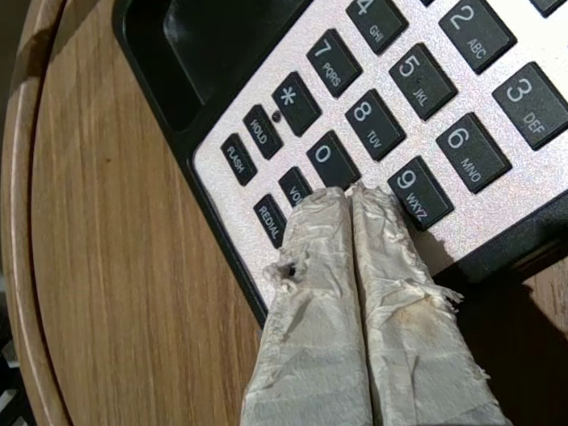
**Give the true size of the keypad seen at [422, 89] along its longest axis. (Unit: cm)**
1.6

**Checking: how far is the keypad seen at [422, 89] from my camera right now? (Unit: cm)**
12.1

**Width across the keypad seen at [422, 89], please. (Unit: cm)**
1.0

